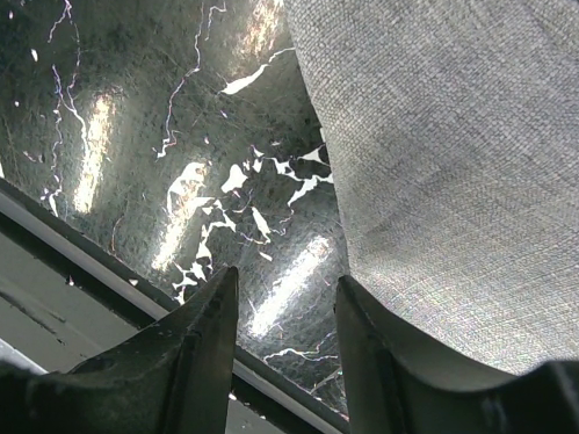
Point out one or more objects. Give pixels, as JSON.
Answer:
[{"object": "napkin", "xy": [469, 147]}]

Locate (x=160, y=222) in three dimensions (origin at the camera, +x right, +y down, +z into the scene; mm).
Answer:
(-57, 2, 202)

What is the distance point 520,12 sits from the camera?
4.16 inches

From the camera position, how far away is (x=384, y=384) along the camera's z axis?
0.235 ft

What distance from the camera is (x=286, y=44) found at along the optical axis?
13.7 centimetres

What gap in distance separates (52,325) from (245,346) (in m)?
0.144

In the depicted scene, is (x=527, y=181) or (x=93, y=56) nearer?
(x=527, y=181)

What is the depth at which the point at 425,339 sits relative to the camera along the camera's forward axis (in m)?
0.090

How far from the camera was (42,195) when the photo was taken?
0.225 meters

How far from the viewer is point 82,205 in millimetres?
217

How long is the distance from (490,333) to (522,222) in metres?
0.042

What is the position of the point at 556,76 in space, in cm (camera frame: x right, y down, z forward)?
(6.5, -3.4, 11.0)

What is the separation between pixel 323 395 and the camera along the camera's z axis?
0.736 feet

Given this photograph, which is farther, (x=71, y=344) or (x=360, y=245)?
(x=71, y=344)

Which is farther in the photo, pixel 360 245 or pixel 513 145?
pixel 360 245

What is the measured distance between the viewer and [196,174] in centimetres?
17.9

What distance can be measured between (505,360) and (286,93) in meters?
0.115

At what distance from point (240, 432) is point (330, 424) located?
64 millimetres
